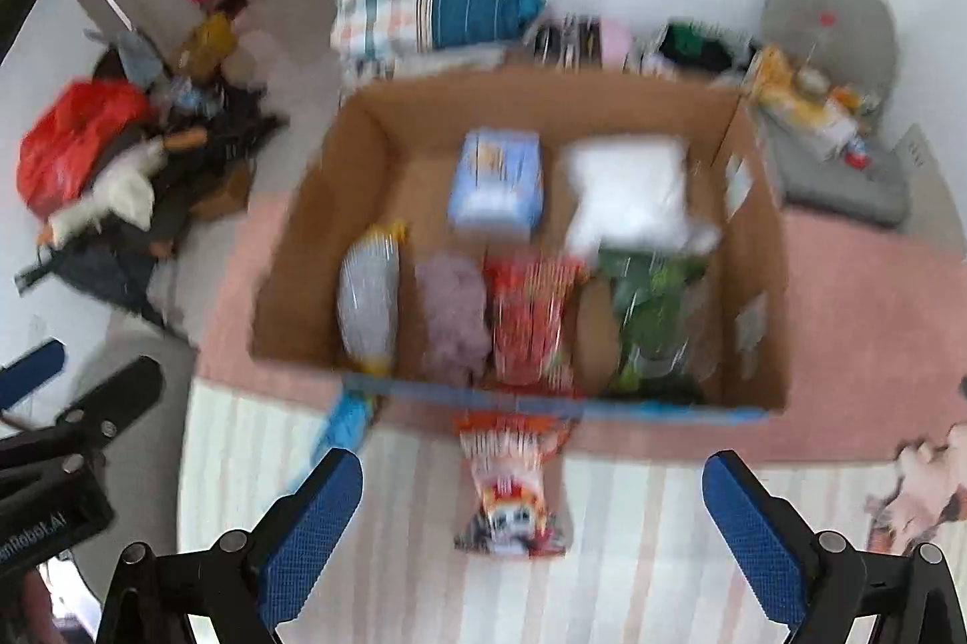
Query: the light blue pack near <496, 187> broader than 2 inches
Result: yep
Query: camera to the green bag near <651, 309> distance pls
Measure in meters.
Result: Estimated at 0.265 meters.
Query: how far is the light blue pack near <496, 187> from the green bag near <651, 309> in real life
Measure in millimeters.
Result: Best guess: 158 millimeters.
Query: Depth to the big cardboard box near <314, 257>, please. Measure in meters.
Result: The big cardboard box near <314, 257> sits about 0.295 meters away.
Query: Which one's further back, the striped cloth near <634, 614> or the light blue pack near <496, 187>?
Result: Looks like the light blue pack.
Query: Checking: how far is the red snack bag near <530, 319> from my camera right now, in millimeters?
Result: Close to 287 millimeters.
